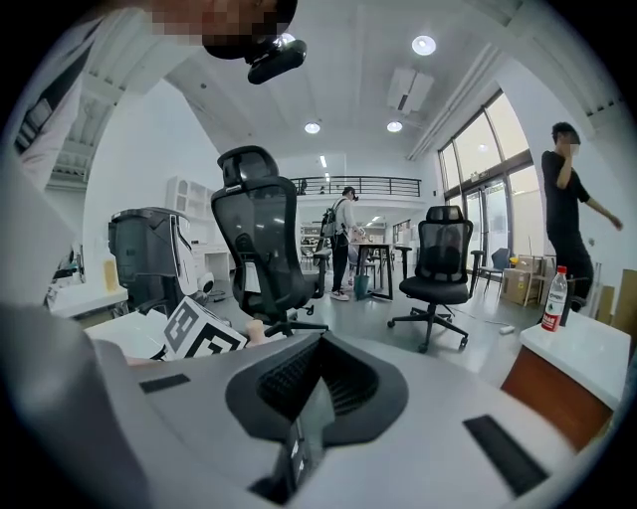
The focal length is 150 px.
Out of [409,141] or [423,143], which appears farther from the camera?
[409,141]

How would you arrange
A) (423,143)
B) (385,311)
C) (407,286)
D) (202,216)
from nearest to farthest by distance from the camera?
(407,286) < (385,311) < (202,216) < (423,143)

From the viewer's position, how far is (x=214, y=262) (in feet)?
8.437

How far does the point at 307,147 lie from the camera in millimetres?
5285

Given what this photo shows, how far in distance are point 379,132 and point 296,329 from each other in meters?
7.138

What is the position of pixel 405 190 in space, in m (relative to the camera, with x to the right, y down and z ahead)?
(3.409, -2.774, 5.406)

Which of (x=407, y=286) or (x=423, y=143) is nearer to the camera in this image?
(x=407, y=286)

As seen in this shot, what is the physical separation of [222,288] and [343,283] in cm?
203.5

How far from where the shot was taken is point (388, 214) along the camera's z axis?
20.138 ft

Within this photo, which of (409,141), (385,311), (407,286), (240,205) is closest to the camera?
(240,205)

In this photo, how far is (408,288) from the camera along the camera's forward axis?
1.010 metres

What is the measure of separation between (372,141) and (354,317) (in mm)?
6595

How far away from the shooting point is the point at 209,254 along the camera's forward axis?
2.429 meters

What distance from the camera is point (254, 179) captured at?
0.560 m

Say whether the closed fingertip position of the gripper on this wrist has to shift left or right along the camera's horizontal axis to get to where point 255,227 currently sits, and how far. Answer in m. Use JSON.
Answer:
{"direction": "left", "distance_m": 0.317}

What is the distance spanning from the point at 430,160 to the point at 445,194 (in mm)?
1511

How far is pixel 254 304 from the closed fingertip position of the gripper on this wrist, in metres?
0.744

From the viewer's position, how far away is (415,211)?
561.8 cm

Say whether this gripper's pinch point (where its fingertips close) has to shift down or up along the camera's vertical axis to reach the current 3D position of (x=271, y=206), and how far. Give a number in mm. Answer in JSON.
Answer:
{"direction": "up", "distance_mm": 275}

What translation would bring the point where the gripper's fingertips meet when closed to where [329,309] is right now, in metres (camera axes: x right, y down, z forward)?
(0.093, 0.532, 1.537)

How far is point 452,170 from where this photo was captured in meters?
3.598

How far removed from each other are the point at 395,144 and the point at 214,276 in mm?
7515

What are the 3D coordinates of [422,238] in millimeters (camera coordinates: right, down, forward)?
(991, -197, 1324)

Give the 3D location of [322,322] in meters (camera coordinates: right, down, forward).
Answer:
(0.006, 0.604, 1.336)

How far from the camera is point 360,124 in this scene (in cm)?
457.2

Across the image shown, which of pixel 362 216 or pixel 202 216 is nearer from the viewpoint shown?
pixel 202 216

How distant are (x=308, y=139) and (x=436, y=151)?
498.4 cm
